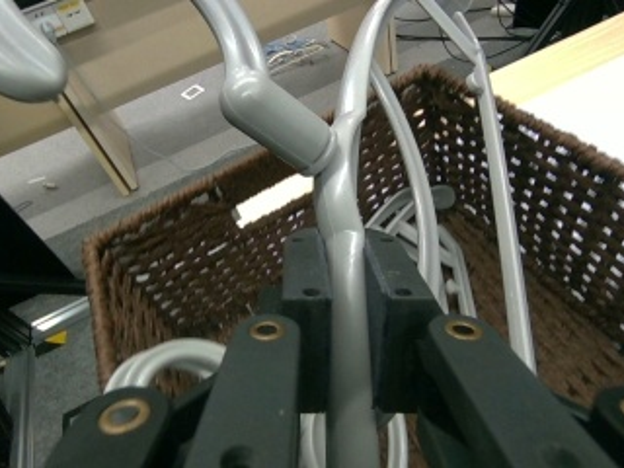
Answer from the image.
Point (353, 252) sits 0.097 m from the camera.
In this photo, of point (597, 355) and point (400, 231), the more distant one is point (400, 231).
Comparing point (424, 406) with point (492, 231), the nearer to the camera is point (424, 406).
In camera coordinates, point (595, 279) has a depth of 0.247 m.
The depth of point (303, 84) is 1.905 m.
